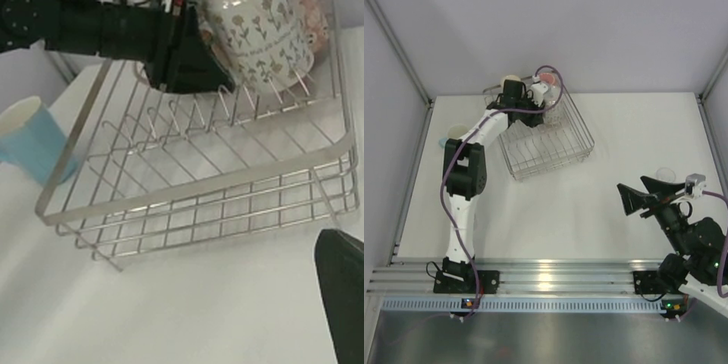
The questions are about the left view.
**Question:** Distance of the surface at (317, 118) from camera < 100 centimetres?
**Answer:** yes

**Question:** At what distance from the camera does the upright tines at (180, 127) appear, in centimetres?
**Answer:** 72.5 centimetres, roughly.

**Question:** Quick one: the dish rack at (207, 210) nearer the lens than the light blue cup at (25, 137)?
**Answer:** yes

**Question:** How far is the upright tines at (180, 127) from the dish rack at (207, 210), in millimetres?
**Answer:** Around 174 millimetres, point to point.

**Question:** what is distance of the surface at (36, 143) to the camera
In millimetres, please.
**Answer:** Estimated at 725 millimetres.

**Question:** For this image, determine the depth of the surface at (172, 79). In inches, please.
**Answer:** 22.0 inches.

